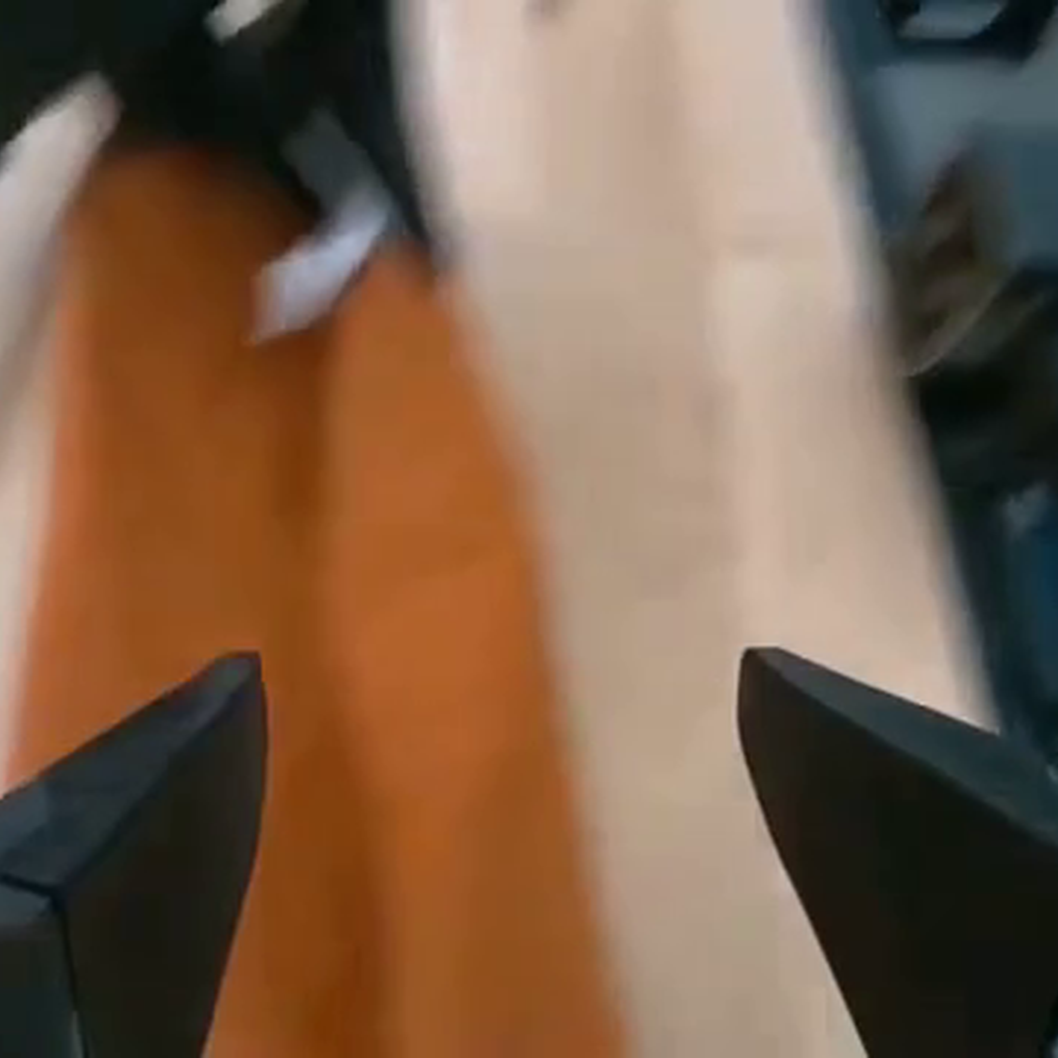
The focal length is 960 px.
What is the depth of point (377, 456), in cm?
22.6
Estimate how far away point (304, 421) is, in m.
0.234
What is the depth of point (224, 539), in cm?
21.6
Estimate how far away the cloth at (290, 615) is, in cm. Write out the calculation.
Real size ≈ 10.9 cm
Edges: (28, 661), (532, 573)
Size in the image = √((532 − 28)² + (661 − 573)²) = 512 px
Depth = focal length × real size / size in the image = 960 × 10.9 / 512 = 20.4 cm
